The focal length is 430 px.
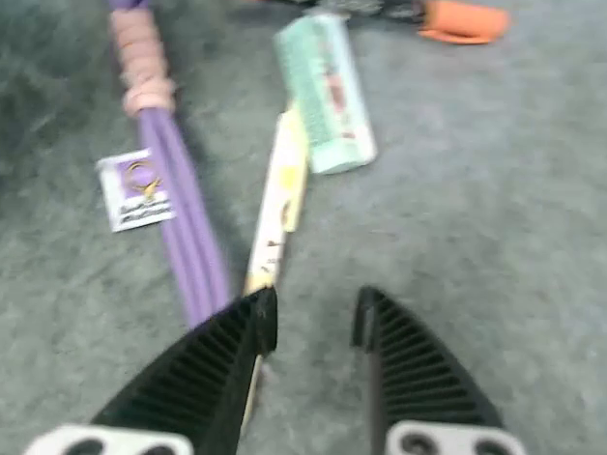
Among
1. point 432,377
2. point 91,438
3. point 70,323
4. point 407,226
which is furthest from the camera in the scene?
point 407,226

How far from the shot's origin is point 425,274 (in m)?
0.191

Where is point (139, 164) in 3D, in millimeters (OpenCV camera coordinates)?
(-64, -24, 171)

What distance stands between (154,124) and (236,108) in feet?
0.114

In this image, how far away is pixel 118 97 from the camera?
175mm

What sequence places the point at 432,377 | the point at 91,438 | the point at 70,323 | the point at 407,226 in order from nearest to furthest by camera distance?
1. the point at 91,438
2. the point at 432,377
3. the point at 70,323
4. the point at 407,226

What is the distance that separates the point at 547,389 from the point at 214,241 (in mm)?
162

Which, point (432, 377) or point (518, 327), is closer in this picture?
point (432, 377)

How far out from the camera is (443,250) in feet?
0.634

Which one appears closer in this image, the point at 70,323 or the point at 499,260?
the point at 70,323

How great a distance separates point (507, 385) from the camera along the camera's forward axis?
0.629ft

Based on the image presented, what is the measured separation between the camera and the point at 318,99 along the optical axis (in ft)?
0.558

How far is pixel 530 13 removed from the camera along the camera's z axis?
8.59 inches

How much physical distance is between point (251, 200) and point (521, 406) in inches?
5.87

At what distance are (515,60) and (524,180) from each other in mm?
60

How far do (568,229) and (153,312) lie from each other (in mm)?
191

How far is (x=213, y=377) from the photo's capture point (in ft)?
0.303

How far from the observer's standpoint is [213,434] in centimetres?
8.0

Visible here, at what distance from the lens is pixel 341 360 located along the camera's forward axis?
0.180 meters

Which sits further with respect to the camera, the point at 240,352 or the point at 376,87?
the point at 376,87

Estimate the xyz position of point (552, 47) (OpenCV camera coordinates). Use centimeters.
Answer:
(12.6, -9.1, 21.8)

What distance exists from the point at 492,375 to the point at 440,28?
0.158 meters

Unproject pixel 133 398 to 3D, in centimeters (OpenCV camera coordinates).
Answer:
(-3.2, 3.2, 8.3)
